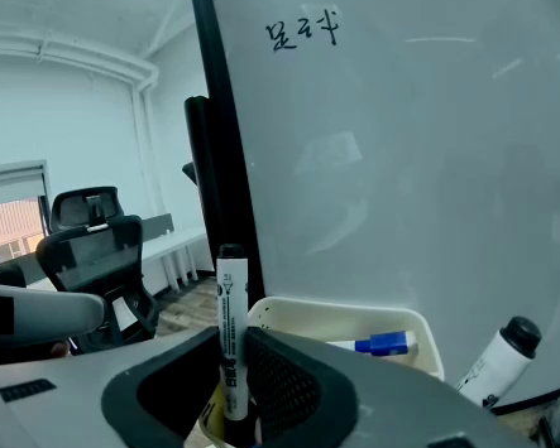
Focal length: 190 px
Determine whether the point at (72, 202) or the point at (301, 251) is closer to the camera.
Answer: In this photo, of the point at (72, 202) and the point at (301, 251), the one closer to the camera is the point at (301, 251).
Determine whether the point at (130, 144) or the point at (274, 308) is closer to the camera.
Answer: In this photo, of the point at (130, 144) and the point at (274, 308), the one closer to the camera is the point at (274, 308).
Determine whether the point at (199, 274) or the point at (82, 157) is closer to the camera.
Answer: In this photo, of the point at (199, 274) and the point at (82, 157), the one closer to the camera is the point at (82, 157).
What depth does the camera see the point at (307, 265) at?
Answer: Looking through the camera, the point at (307, 265) is about 5.4 in away.
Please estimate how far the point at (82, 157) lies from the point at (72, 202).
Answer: The distance from the point at (82, 157) to the point at (72, 202) is 59.5 in.
